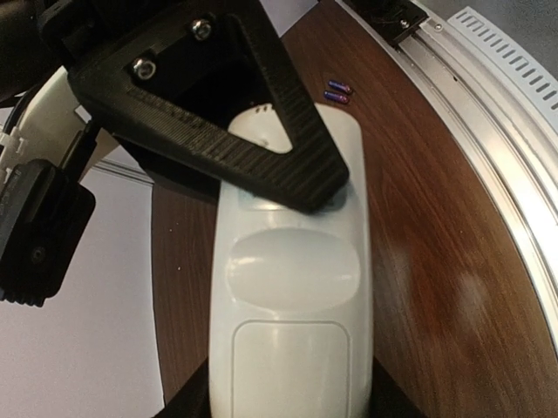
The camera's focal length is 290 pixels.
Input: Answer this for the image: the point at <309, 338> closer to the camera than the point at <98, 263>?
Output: Yes.
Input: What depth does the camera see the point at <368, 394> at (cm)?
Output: 6.4 centimetres.
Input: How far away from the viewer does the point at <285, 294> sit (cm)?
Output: 6.6 centimetres.
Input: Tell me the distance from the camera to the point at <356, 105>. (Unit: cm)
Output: 35.0 centimetres.
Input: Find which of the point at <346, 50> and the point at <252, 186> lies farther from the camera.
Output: The point at <346, 50>.
